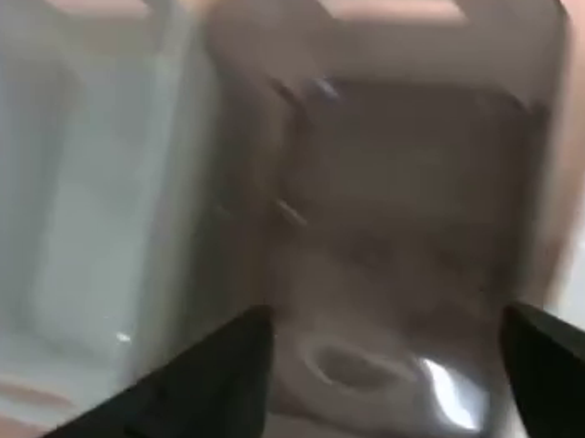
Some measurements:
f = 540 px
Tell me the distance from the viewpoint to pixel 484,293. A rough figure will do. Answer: Roughly 0.24 metres.
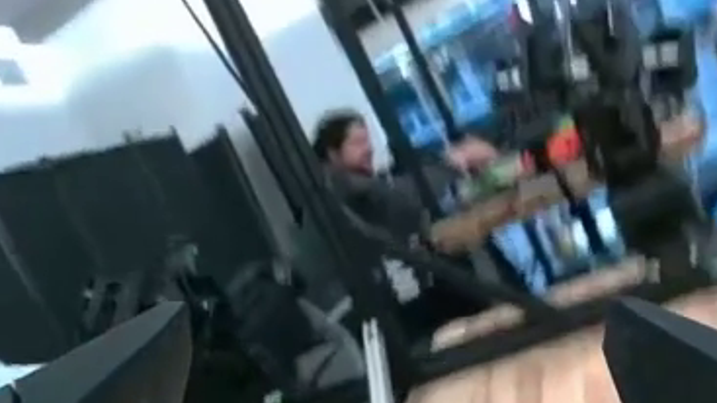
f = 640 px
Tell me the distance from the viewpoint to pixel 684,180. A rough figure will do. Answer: Roughly 0.69 metres.
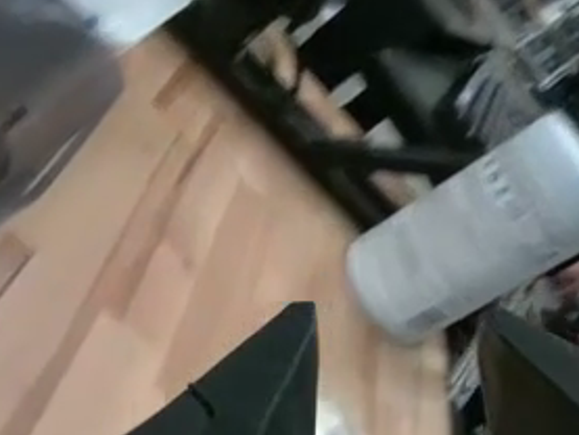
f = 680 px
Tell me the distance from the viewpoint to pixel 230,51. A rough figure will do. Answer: Roughly 0.58 metres.
